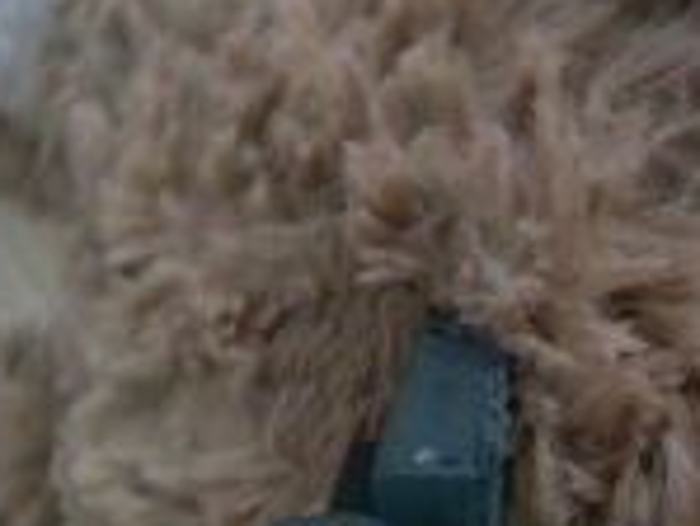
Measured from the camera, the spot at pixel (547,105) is 3.4 inches away.
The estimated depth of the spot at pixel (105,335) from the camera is 4.1 inches.
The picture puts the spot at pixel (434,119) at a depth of 3.6 inches.
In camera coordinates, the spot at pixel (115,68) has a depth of 4.7 inches.
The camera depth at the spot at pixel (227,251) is 3.9 inches.
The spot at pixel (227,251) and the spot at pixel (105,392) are 0.7 inches apart.
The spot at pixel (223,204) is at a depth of 4.0 inches.
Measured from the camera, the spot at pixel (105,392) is 4.0 inches away.
